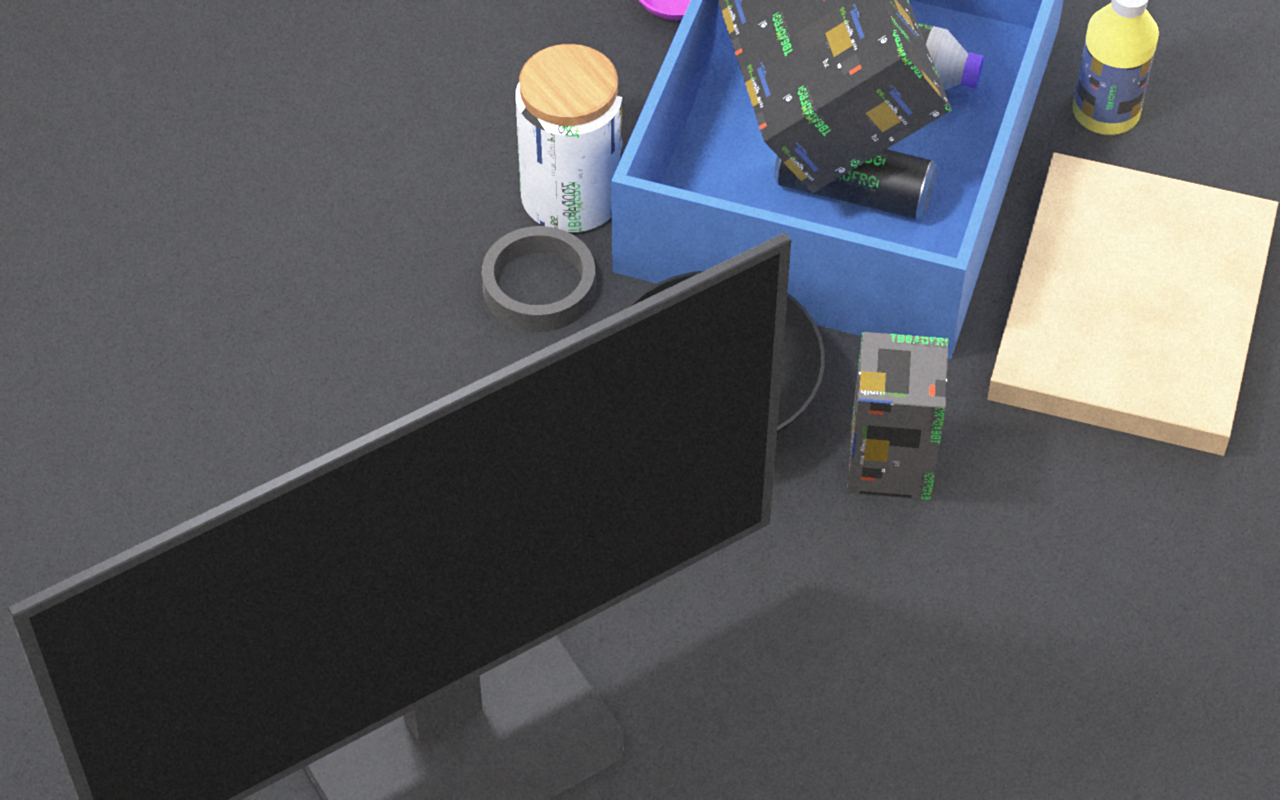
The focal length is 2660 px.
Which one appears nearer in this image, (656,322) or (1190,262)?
(656,322)

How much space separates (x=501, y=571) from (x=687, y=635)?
25.5cm

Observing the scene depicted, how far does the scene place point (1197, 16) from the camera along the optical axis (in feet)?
8.092

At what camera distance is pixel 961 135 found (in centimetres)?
237.6

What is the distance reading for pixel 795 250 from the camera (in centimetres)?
218.6

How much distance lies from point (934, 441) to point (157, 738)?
0.661 meters

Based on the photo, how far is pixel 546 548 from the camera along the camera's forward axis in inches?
74.03

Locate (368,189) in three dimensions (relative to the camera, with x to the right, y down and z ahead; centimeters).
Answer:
(-23.9, -18.5, 234.2)

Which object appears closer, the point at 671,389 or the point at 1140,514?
the point at 671,389

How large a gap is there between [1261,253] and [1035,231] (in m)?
0.192

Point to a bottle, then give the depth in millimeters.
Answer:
(1115, 67), 2311 millimeters

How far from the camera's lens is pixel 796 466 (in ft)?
7.121

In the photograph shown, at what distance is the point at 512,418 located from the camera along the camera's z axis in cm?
173.3

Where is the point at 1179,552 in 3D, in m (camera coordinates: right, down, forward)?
(0.430, 0.122, 2.122)

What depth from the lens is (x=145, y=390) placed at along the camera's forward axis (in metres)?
2.214

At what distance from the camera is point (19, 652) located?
2067 millimetres

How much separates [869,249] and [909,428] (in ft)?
0.548

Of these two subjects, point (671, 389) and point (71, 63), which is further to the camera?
point (71, 63)
